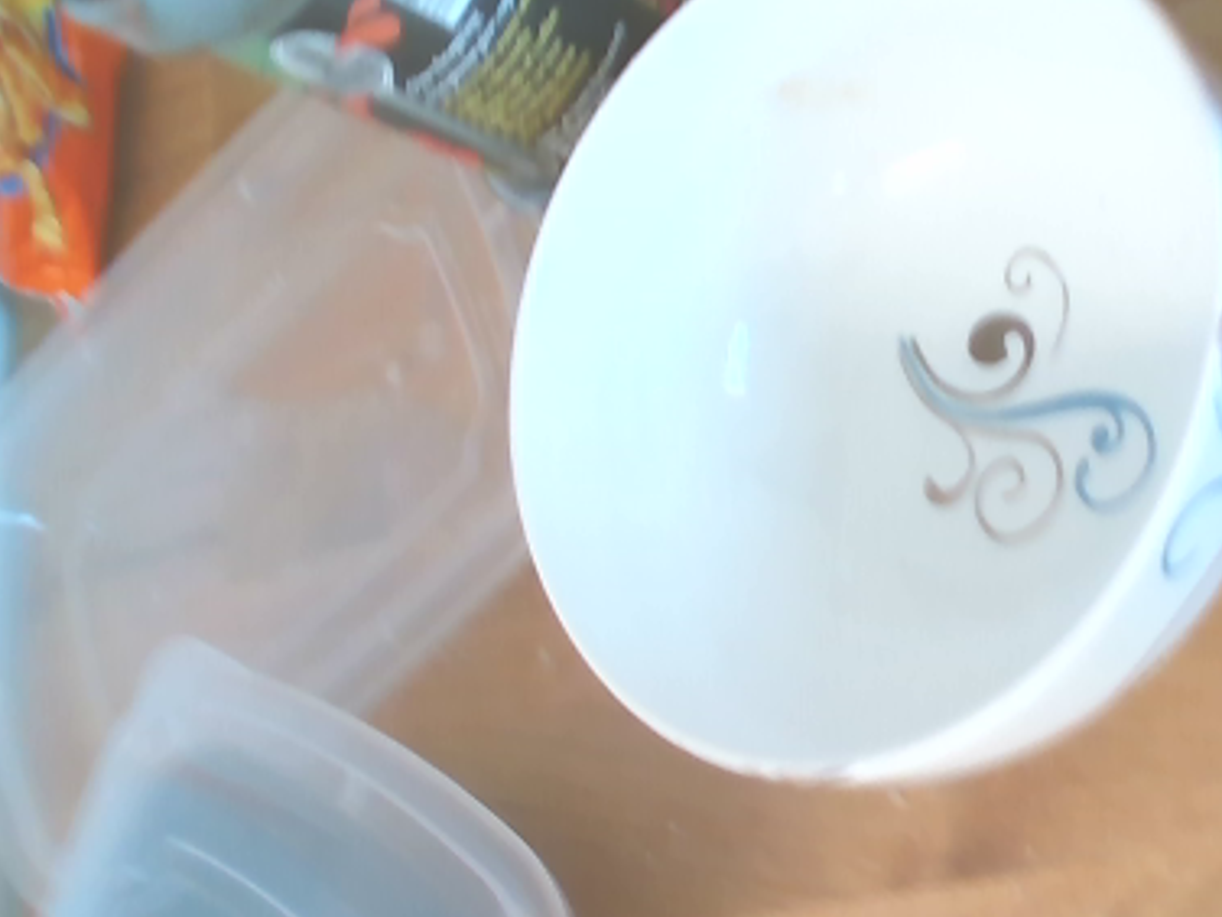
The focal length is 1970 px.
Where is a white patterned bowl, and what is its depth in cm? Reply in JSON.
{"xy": [892, 339], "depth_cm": 36.7}
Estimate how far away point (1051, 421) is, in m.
0.348
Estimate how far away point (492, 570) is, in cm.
43.5
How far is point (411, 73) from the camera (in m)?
0.350
